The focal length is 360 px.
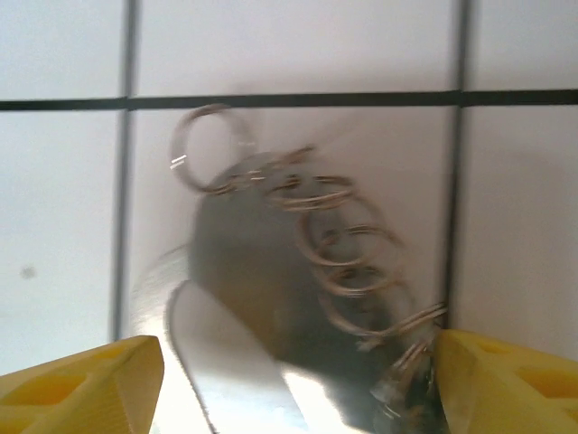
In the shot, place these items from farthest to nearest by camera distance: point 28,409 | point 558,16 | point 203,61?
point 203,61 → point 558,16 → point 28,409

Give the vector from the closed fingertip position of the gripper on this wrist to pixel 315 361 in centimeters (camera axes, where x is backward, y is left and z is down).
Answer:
(-0.8, -0.6, 0.5)

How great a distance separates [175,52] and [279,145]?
0.045 meters

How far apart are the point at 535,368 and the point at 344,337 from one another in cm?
4.4

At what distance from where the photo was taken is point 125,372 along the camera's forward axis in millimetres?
75

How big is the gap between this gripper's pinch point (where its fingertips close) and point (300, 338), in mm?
9

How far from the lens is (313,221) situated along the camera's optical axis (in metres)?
0.100

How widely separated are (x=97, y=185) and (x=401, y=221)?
0.097 m

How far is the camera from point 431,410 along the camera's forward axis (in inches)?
3.69

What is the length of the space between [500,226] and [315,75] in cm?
6.3

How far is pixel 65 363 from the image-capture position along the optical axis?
7.5cm

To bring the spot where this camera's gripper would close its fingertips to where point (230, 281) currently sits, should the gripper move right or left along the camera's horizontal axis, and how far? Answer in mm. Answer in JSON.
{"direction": "left", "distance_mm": 19}

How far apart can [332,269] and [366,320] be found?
0.054 feet

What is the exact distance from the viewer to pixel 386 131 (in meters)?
0.096

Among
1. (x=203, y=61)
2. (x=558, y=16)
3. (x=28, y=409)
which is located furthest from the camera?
(x=203, y=61)

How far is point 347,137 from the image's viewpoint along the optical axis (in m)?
0.098

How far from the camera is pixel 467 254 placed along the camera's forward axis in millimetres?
91

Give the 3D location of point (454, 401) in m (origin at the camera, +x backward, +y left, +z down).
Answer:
(-0.082, -0.039, 0.042)

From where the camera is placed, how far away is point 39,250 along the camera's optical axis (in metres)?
0.123

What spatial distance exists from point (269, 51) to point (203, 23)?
2.3 centimetres

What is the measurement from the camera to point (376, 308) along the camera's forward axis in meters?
0.097

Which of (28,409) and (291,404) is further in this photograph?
(291,404)

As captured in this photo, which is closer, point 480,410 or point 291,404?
point 480,410

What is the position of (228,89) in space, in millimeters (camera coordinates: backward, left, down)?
(-106, 18, -39)

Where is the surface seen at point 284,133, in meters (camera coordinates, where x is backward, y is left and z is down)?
(-0.102, 0.001, -0.025)

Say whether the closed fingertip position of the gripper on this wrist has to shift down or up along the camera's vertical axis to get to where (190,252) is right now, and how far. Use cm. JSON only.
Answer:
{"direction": "up", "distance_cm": 2.5}
